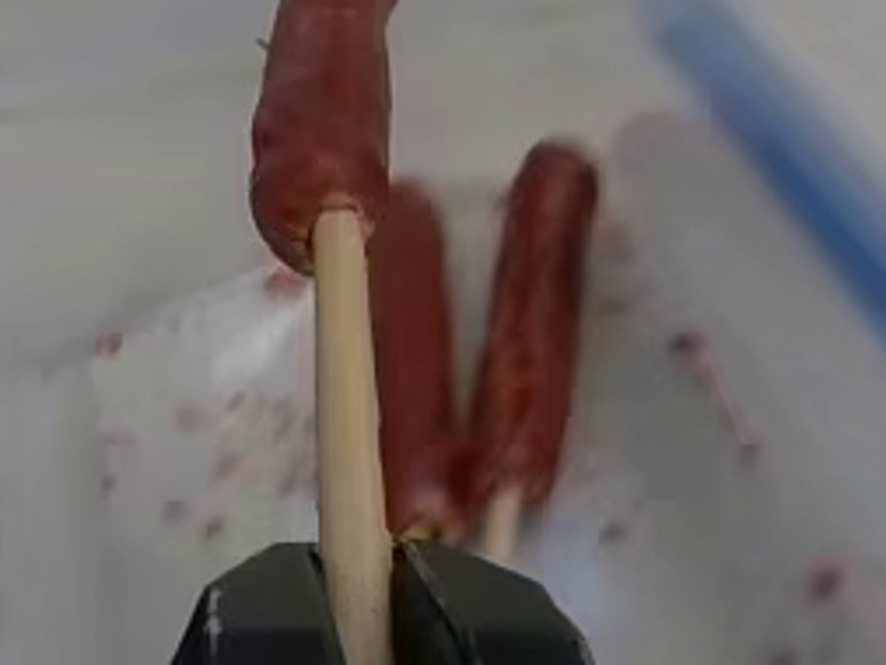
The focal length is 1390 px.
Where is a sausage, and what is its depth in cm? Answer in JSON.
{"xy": [320, 40], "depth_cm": 15.0}
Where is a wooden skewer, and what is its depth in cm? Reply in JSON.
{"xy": [348, 446], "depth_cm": 10.5}
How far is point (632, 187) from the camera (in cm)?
29.7
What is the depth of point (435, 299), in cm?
27.8
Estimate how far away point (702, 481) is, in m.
0.239
